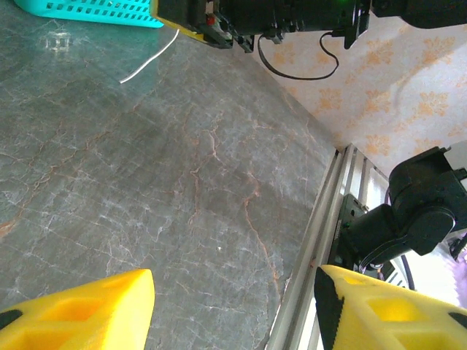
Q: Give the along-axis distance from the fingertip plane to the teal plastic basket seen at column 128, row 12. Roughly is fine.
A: About 33 cm along the axis.
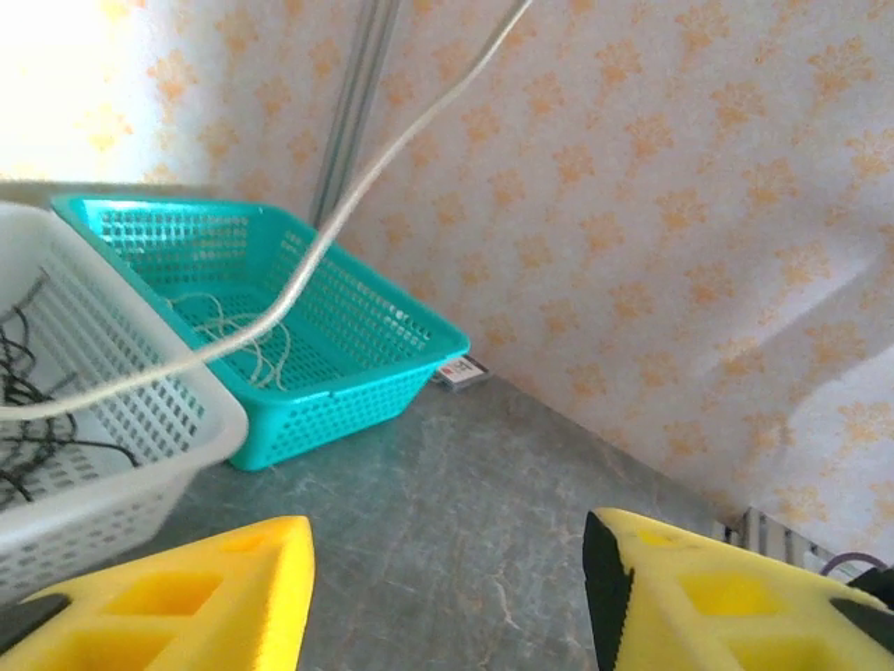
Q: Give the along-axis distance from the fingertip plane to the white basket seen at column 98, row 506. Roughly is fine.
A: About 12 cm along the axis.
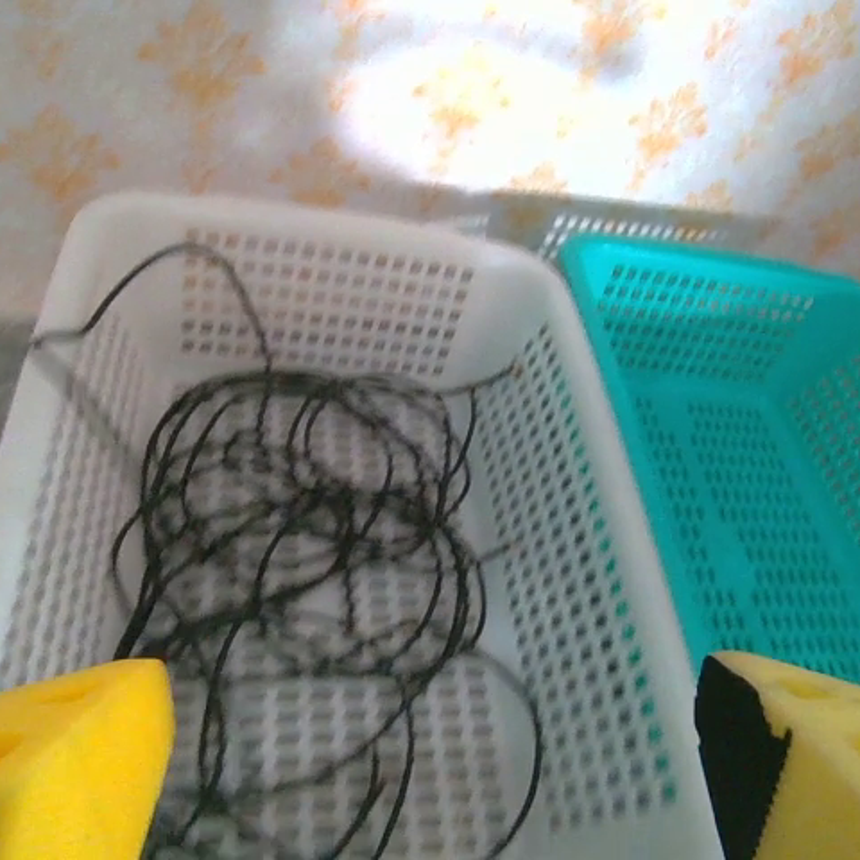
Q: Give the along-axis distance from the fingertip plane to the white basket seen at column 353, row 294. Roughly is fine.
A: About 34 cm along the axis.
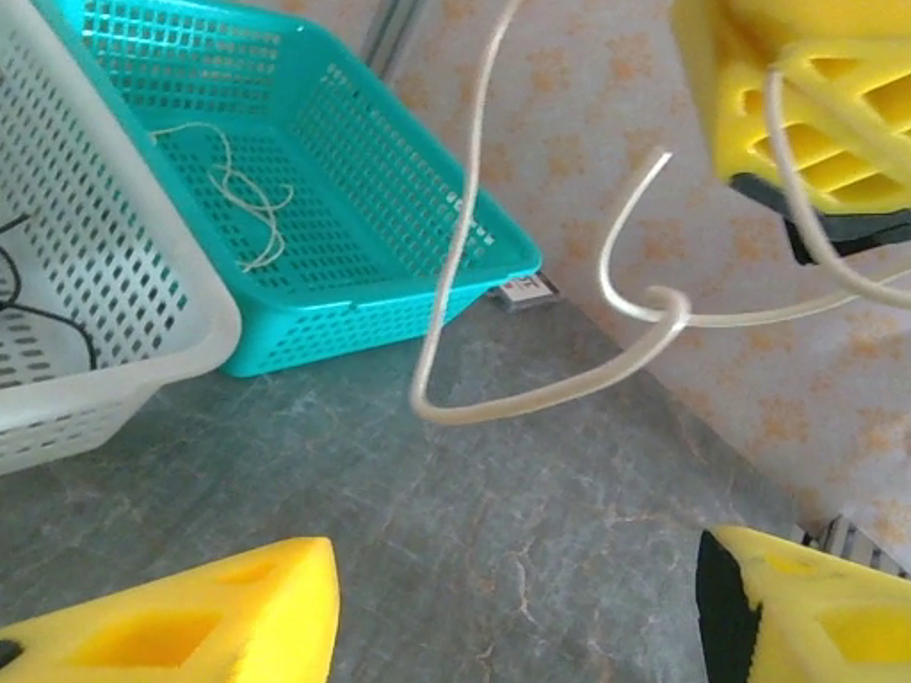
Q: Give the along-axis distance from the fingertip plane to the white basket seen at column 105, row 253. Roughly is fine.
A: About 28 cm along the axis.
